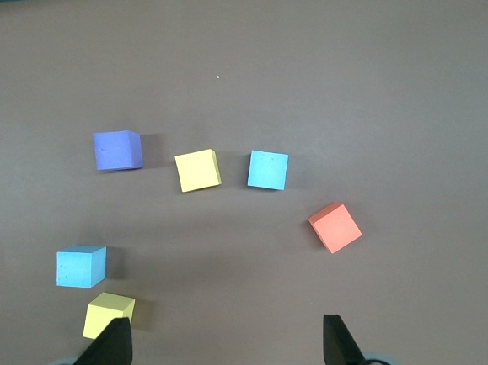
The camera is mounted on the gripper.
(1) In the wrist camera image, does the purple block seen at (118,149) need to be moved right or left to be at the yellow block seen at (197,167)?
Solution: right
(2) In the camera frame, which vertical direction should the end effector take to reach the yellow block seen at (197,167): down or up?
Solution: up
